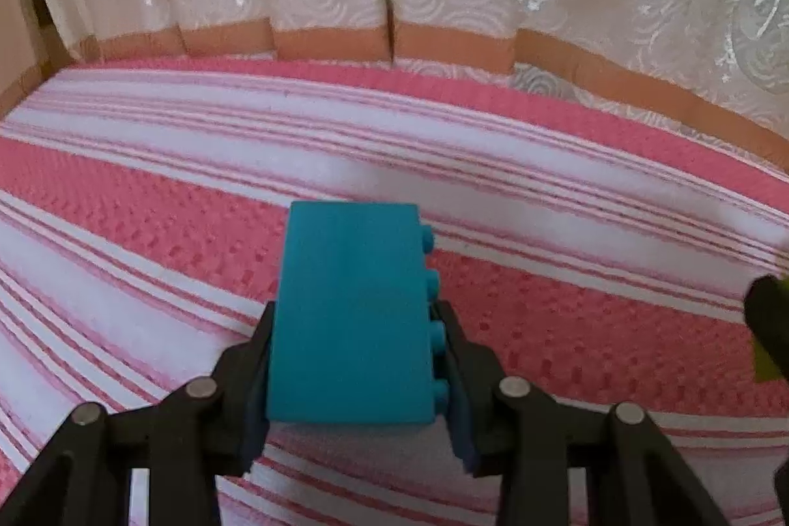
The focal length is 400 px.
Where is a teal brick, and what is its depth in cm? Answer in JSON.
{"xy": [350, 307], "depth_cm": 9.0}
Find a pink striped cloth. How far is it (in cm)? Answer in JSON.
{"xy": [109, 236], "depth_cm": 17.8}
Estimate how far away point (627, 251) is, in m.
0.164
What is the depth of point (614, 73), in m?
0.237
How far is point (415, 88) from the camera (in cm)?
26.6
